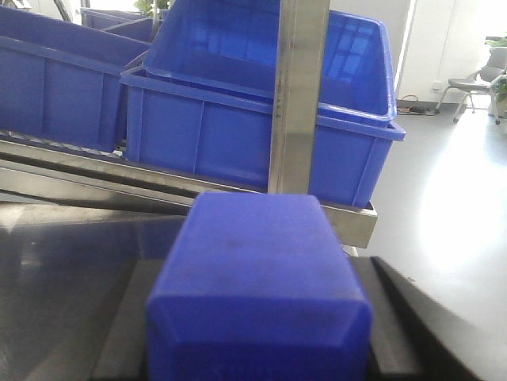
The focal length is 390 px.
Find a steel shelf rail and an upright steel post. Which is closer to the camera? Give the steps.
Steel shelf rail: at (159, 186), depth ≈ 68.4 cm
Upright steel post: at (301, 88), depth ≈ 55.2 cm
Depths: 55.2 < 68.4
Closer: upright steel post
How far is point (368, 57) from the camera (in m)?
0.856
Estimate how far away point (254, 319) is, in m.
0.071
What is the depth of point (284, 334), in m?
0.070
